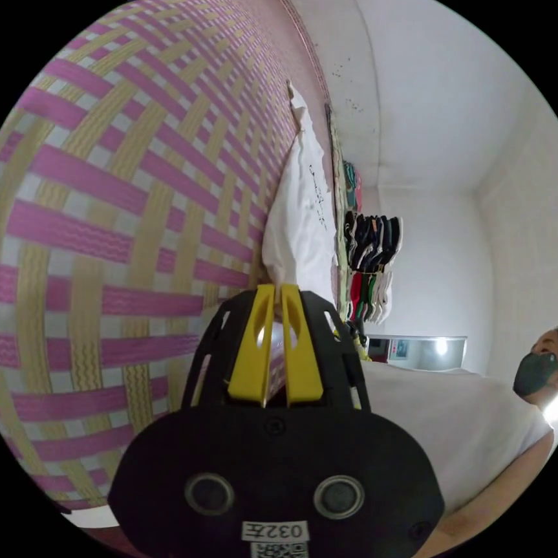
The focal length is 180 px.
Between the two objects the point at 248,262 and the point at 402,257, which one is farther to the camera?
the point at 402,257

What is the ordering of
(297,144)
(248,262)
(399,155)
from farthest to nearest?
(399,155) → (297,144) → (248,262)

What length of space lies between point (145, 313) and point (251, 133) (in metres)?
0.251

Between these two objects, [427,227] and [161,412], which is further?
[427,227]

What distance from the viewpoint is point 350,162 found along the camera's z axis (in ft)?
8.367

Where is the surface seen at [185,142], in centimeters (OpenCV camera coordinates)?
(-7.7, -11.2, 11.3)

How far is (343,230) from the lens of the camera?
5.059 ft

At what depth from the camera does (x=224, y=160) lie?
0.162 metres

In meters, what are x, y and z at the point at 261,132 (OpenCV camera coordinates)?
(-0.029, -0.228, 0.231)

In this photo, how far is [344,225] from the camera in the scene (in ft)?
5.177

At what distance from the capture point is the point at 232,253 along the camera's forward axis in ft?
0.607

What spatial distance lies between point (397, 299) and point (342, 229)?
6.276 feet

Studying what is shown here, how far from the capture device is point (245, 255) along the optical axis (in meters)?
0.207

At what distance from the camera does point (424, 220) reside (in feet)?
8.042

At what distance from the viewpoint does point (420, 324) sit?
239.8cm

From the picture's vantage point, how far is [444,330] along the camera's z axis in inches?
85.33

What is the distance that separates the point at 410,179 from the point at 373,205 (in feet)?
2.904

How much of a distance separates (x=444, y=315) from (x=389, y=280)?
203.8cm

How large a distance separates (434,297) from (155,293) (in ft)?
11.292

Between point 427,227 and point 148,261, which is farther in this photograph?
point 427,227

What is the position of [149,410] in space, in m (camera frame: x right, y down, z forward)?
(-0.089, 0.088, 0.085)

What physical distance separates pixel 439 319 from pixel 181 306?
137.56 inches

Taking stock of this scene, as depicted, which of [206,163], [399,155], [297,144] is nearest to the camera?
[206,163]
